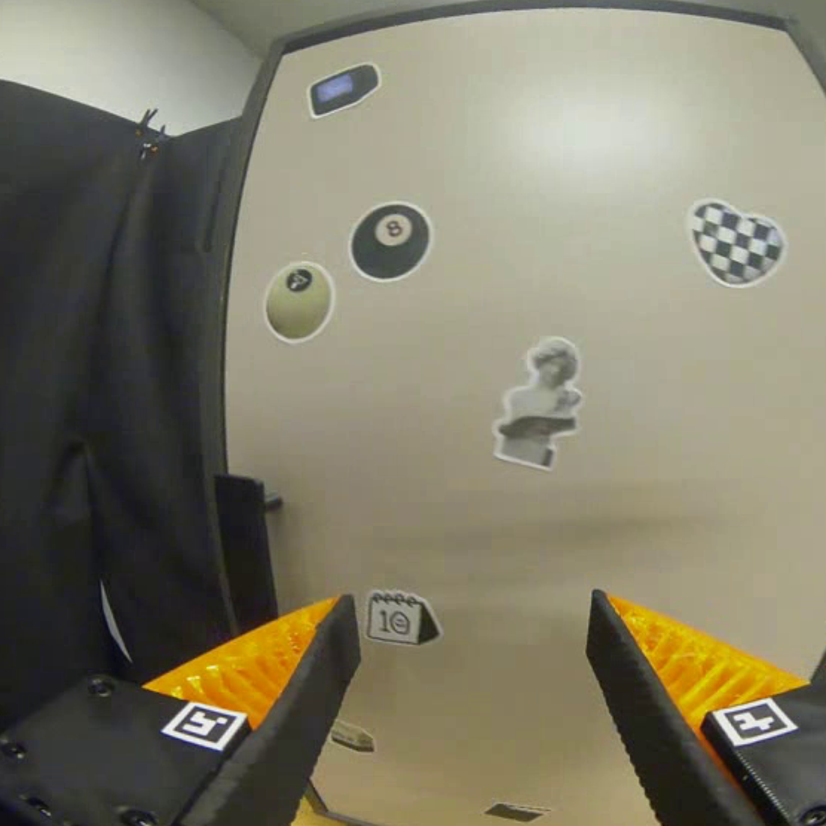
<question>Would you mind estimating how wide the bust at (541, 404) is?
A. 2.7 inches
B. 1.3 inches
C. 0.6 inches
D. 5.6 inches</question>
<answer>B.</answer>
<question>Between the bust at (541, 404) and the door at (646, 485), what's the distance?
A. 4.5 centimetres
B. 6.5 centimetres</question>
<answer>B.</answer>
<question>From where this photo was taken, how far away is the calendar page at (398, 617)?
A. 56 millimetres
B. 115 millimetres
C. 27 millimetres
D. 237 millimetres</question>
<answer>D.</answer>
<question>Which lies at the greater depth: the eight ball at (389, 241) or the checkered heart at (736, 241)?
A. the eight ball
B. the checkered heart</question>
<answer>A.</answer>
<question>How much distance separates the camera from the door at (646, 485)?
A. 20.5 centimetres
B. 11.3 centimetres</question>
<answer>A.</answer>
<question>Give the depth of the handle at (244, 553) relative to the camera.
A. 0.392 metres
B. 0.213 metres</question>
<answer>B.</answer>
